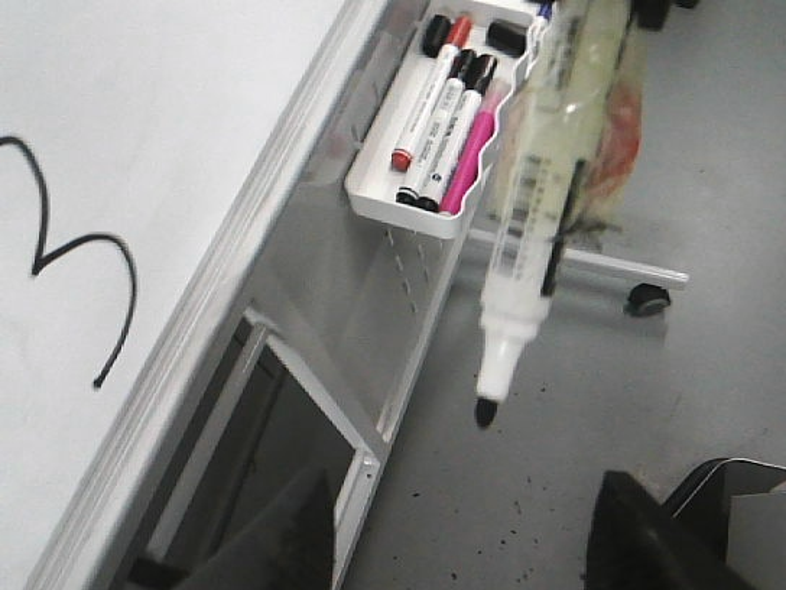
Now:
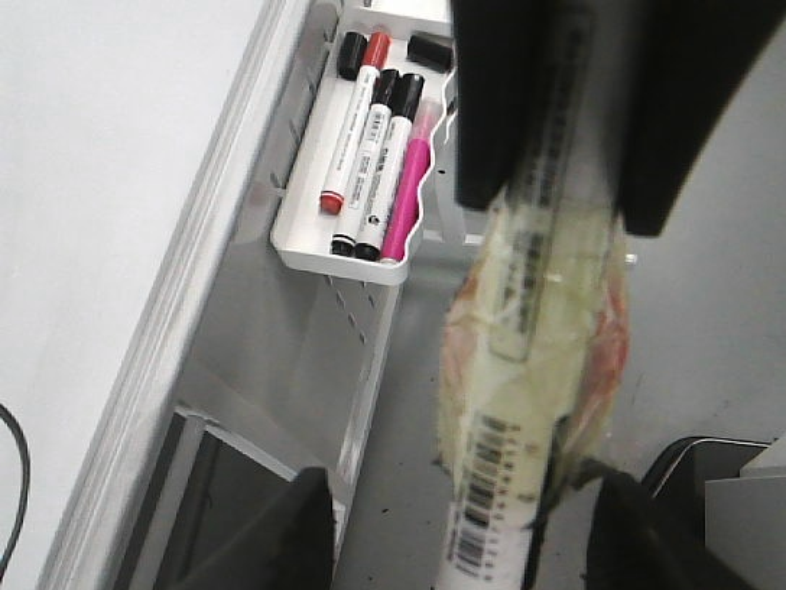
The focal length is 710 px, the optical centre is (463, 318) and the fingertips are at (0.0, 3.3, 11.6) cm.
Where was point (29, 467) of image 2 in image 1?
[137, 289]
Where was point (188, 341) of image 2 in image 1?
[270, 227]
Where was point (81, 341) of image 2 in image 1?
[188, 205]
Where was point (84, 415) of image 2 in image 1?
[185, 260]
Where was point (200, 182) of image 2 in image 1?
[296, 99]
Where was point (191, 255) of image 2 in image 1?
[282, 155]
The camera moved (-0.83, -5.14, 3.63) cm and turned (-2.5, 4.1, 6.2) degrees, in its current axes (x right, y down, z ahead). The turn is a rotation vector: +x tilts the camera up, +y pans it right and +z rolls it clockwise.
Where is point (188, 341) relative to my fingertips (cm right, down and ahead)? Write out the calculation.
Same point in image 1: (270, 227)
Lens distortion: small
Without the rotation = (270, 227) rotated by (2.5, -4.1, -6.2) degrees = (202, 218)
Parallax in y = 218 − 341 = -123 px
Pixels from centre = 218 − 318 = -100 px
Depth = (focal length × move down − pixels from centre × move ahead) ÷ parallax = (710 × (-5.14) − (-100) × 3.63) ÷ (-123) = (-3649.4 − (-363)) ÷ (-123) = -3286.4 ÷ (-123) = 26.7 cm
Right of the camera = (x − centre x) × depth ÷ focal length = (188 − 463) × 26.7 ÷ 710 = -10.3 cm
Down from the camera = (y − centre y) × depth ÷ focal length = (341 − 318) × 26.7 ÷ 710 = 0.9 cm
Offset = (right, down, depth) − fingertips = (-10.3, 0.9, 26.7) − (0.0, 3.3, 11.6) = (-10.3, -2.4, 15.1) cm
Between the fingers? no
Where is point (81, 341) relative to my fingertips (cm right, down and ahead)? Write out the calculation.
Same point in image 1: (188, 205)
Lens distortion: small
Without the rotation = (188, 205) rotated by (2.5, -4.1, -6.2) degrees = (113, 203)
Parallax in y = 203 − 341 = -138 px
Pixels from centre = 203 − 318 = -115 px
Depth = (focal length × move down − pixels from centre × move ahead) ÷ parallax = (710 × (-5.14) − (-115) × 3.63) ÷ (-138) = (-3649.4 − (-417.45)) ÷ (-138) = -3231.95 ÷ (-138) = 23.4 cm
Right of the camera ≈ -12.4 cm
Down from the camera ≈ 0.8 cm
Offset = (right, down, depth) − fingertips = (-12.4, 0.8, 23.4) − (0.0, 3.3, 11.6) = (-12.4, -2.5, 11.8) cm
Between the fingers? no
